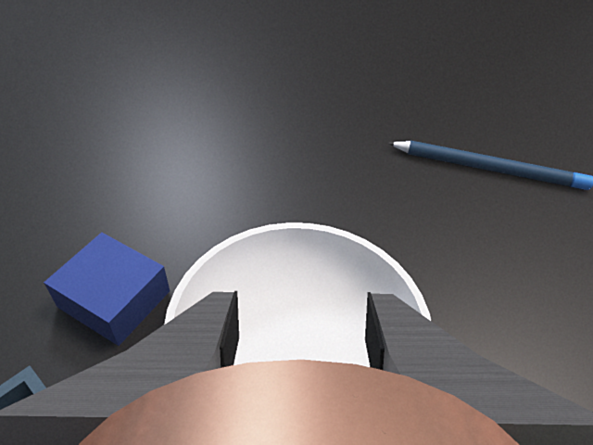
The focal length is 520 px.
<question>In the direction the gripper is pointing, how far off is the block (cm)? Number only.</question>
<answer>6.1</answer>
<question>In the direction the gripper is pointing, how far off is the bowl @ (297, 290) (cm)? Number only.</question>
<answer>7.8</answer>
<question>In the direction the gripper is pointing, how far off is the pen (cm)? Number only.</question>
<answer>15.9</answer>
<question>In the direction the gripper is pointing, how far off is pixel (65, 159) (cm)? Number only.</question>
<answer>15.5</answer>
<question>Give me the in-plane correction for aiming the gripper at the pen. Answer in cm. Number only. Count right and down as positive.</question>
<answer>10.8, -0.2</answer>
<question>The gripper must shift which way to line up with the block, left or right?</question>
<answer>left</answer>
